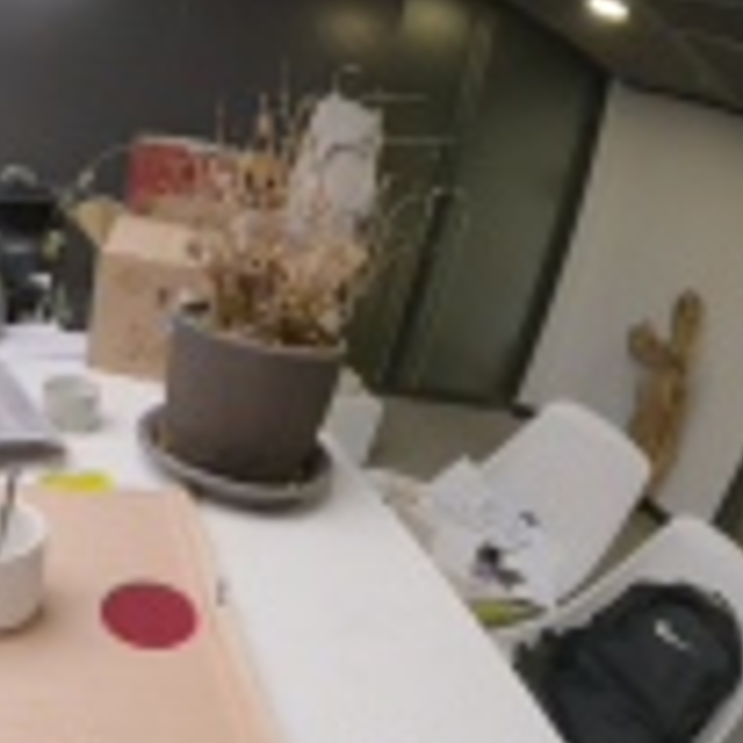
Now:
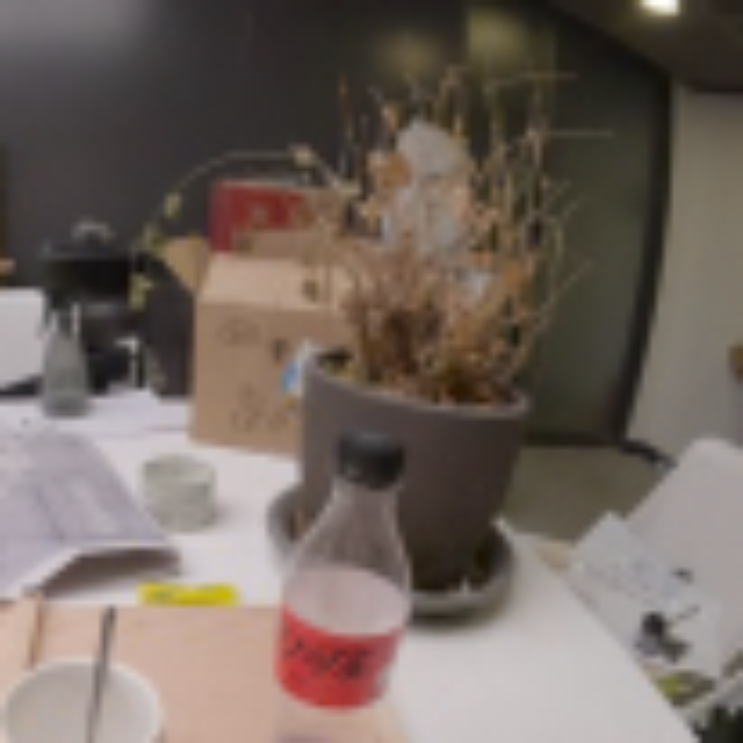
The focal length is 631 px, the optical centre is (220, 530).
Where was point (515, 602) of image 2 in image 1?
[332, 501]
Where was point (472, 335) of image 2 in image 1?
[303, 295]
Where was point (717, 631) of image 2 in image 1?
[555, 568]
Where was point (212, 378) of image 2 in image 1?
[107, 316]
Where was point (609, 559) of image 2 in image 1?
[460, 497]
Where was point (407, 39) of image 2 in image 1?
[348, 14]
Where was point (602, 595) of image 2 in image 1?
[445, 526]
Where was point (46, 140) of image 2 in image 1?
out of view
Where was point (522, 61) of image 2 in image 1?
[458, 45]
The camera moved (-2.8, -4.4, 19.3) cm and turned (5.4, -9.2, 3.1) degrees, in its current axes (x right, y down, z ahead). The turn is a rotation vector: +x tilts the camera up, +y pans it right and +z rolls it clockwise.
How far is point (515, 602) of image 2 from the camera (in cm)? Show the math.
Match in image 1: (332, 501)
Lens distortion: too large to triangulate
Depth by eye ≈ 60.6 cm
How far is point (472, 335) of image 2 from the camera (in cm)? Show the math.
Match in image 1: (303, 295)
Lens distortion: too large to triangulate
Depth by eye ≈ 50.7 cm
